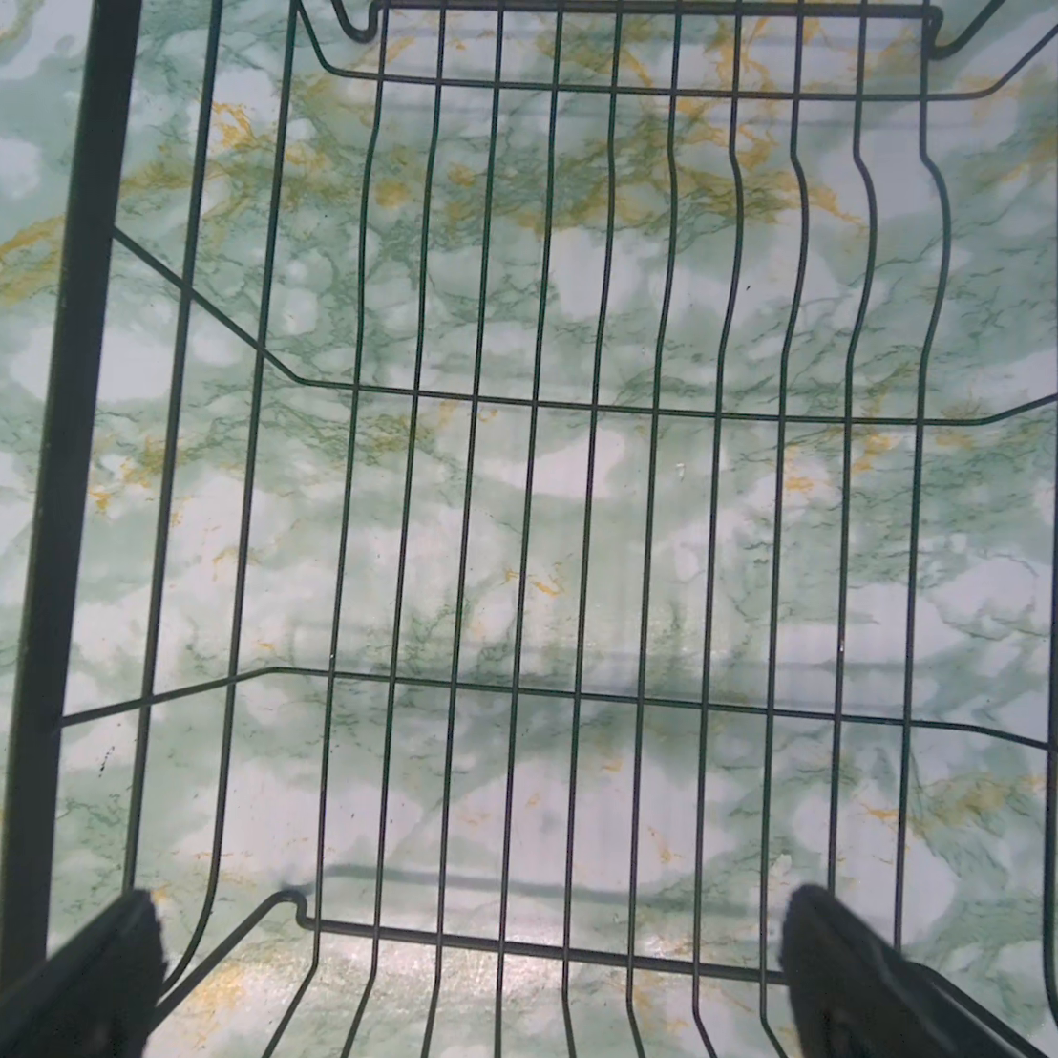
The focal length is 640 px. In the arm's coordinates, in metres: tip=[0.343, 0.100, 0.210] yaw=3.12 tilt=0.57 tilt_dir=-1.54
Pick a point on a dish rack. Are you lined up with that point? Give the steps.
Dish rack: at (619, 368)
Where the gripper would land: (470, 730)
Offset right in the picture ≈ 0.066 m
Offset up in the picture ≈ 0.153 m
Picture right, in the arm's axes = (cos(yaw), sin(yaw)) = (cos(3.12), sin(3.12)) = (-1.000, 0.022)
Picture up, in the arm's axes = (-sin(yaw), cos(yaw)) = (-0.022, -1.000)
Move = offset right × picture right + offset up × picture up = 0.066 × (-1.000, 0.022) + 0.153 × (-0.022, -1.000) = (-0.069, -0.152) m
Goal = tip + move = (0.343, 0.100) + (-0.069, -0.152) = (0.274, -0.052) m
Length of the move = √((-0.069)² + (-0.152)²) = 0.167 m
Lined up (within 0.02 m)? 0.167 ≥ 0.02, so no
